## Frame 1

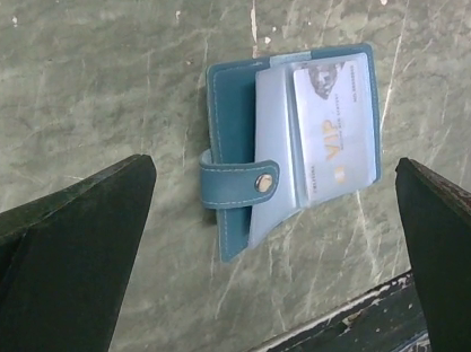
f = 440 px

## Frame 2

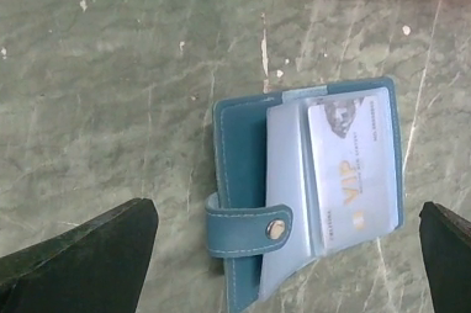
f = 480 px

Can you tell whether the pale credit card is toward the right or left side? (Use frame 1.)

right

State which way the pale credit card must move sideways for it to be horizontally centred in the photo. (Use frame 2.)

left

